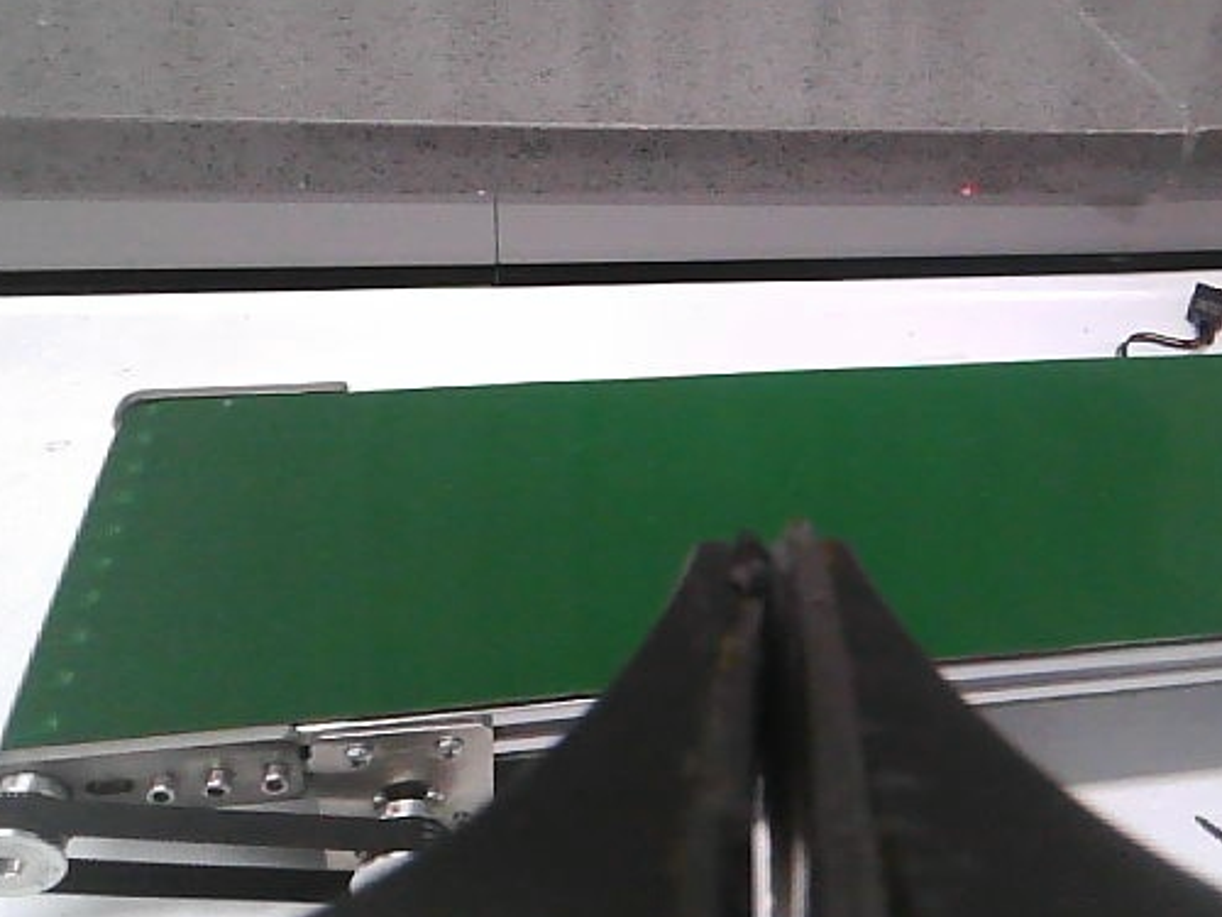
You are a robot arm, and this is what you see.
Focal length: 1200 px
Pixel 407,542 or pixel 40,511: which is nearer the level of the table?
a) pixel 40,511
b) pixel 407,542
a) pixel 40,511
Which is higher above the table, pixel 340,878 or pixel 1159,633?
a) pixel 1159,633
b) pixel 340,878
a) pixel 1159,633
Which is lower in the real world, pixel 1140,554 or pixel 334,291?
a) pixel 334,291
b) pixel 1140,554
a) pixel 334,291
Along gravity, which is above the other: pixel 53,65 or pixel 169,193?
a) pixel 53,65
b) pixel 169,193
a) pixel 53,65
